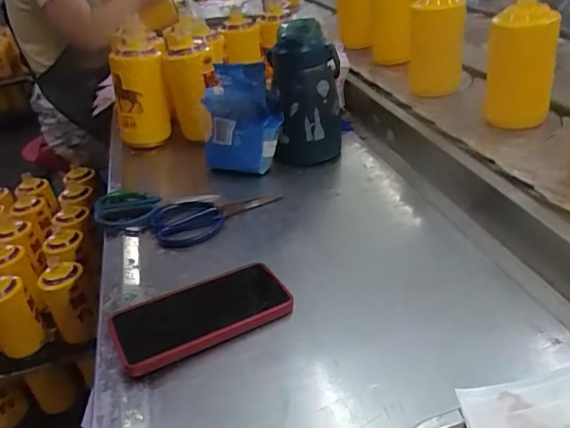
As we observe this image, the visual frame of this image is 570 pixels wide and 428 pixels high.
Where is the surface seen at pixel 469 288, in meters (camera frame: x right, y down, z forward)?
(0.189, 0.076, 0.510)

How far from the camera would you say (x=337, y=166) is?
0.780 metres

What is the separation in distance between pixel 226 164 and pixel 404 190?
0.899 ft

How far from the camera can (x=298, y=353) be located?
0.448 metres

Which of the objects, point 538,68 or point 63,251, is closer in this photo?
point 538,68

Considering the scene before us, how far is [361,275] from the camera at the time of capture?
0.553m

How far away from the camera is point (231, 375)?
0.428m

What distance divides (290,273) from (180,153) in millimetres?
408

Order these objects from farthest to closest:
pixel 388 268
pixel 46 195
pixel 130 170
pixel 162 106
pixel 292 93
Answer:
pixel 46 195, pixel 130 170, pixel 162 106, pixel 292 93, pixel 388 268

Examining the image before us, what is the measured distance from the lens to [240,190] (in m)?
0.748

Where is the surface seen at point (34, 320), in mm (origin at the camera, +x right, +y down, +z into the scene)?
(-500, 212, 993)

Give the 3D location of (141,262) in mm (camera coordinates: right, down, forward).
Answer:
(-171, 58, 594)

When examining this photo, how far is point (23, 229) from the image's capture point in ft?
3.891

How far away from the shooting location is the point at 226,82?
0.689 metres

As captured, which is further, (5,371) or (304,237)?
(5,371)

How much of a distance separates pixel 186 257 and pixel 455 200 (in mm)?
364

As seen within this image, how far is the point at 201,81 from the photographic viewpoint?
33.34 inches

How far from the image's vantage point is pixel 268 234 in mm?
630

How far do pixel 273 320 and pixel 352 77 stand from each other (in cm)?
67.8

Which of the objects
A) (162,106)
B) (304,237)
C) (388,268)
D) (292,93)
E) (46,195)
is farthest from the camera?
(46,195)

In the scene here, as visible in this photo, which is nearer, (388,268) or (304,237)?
(388,268)

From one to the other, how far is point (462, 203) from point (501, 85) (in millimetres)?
214

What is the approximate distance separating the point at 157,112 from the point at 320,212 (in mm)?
364
